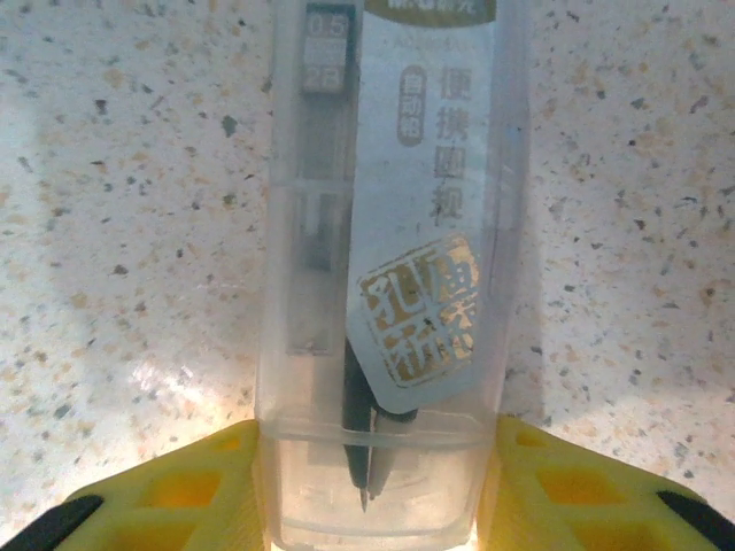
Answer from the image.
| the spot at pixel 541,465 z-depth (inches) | 2.8 |
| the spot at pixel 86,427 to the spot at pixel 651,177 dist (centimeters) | 14.0 |
